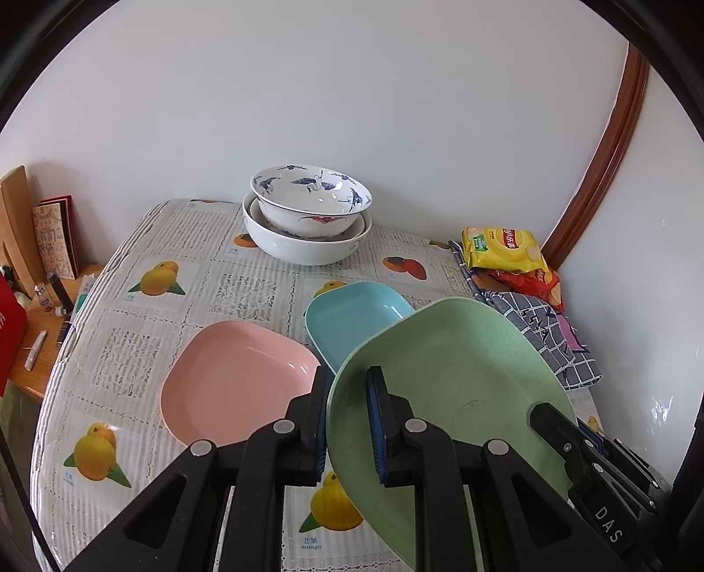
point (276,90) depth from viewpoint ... 0.335 meters
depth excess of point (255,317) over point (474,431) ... 0.179 meters
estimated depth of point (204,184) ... 0.430 meters
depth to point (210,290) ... 0.316 meters
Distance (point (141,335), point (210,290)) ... 0.109 meters
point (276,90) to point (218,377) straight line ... 0.443 meters
